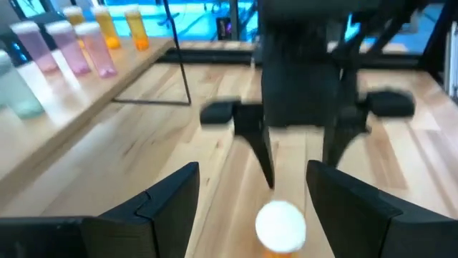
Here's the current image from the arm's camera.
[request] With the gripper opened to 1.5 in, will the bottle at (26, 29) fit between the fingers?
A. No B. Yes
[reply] B. Yes
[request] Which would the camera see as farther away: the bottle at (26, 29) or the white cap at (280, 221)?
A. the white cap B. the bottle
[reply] B. the bottle
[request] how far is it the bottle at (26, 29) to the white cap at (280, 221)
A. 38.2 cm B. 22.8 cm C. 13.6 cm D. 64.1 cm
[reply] A. 38.2 cm
